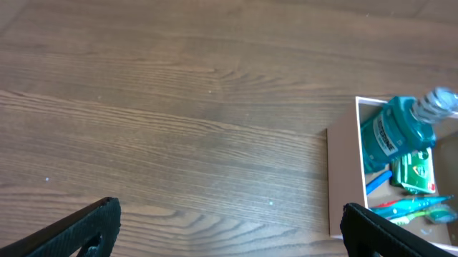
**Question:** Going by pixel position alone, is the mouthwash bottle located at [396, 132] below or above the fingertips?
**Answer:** above

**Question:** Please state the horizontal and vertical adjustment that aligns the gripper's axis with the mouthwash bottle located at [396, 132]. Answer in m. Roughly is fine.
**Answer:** right 0.21 and down 0.06

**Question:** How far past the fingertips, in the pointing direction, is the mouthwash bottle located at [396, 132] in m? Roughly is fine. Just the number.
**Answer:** 0.18

